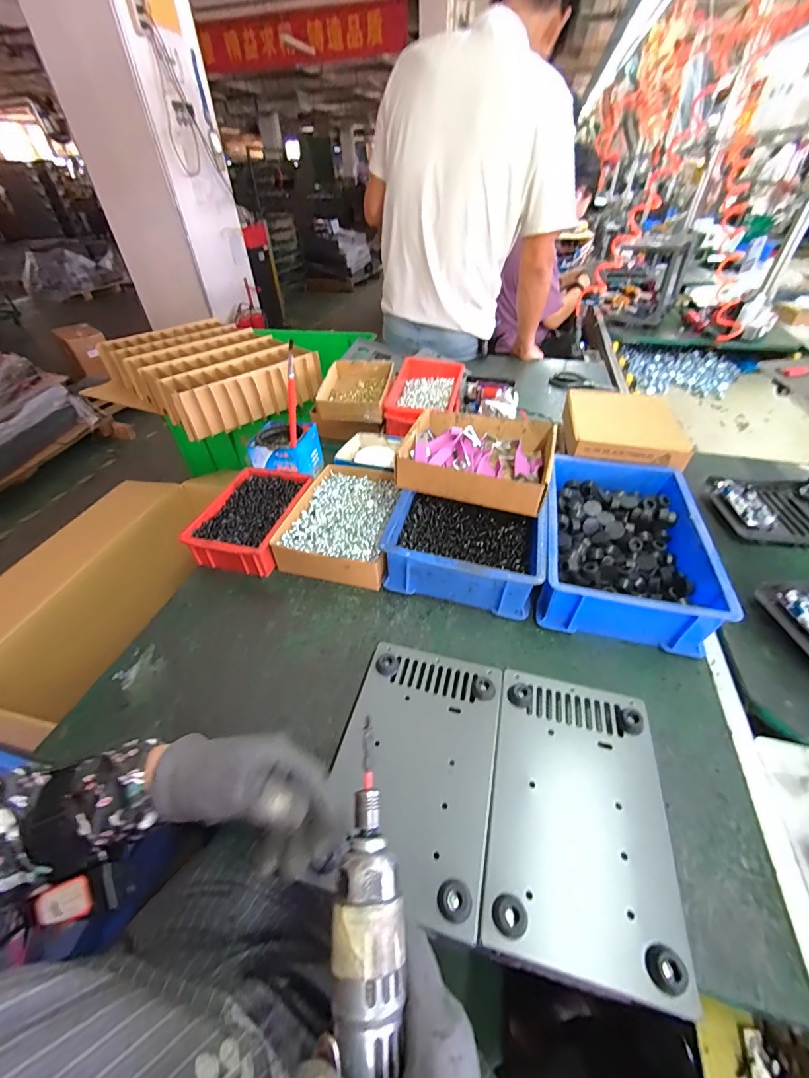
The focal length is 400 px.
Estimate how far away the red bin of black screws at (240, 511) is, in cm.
62.2
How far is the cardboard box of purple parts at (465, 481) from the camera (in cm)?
61.6
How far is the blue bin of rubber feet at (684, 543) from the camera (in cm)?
56.2
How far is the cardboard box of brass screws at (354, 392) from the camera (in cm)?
82.8
